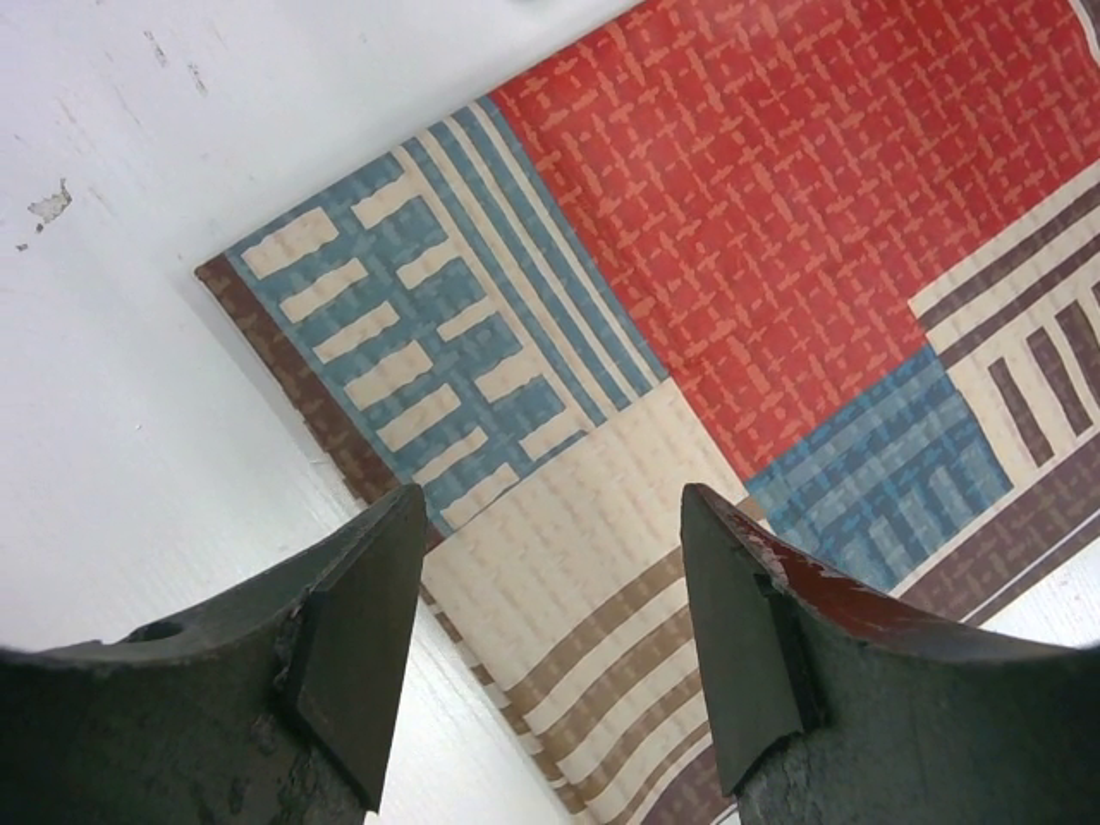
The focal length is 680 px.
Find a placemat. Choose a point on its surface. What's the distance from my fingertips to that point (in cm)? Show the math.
Where the fingertips would meet: pixel (531, 510), depth: about 14.9 cm
Placemat: pixel (753, 250), depth: about 26.6 cm
Ahead = object depth - fingertip depth = 26.6 - 14.9 = 11.7 cm
Right of the fingertips: about 8.6 cm
Down from the fingertips: about -8.8 cm
Straight-line distance = sqrt(ahead^2 + right^2 + down^2) = sqrt(11.7^2 + 8.6^2 + (-8.8)^2) = 17.0 cm
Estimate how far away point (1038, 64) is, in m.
0.283
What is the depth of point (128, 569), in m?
0.239
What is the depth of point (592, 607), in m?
0.266
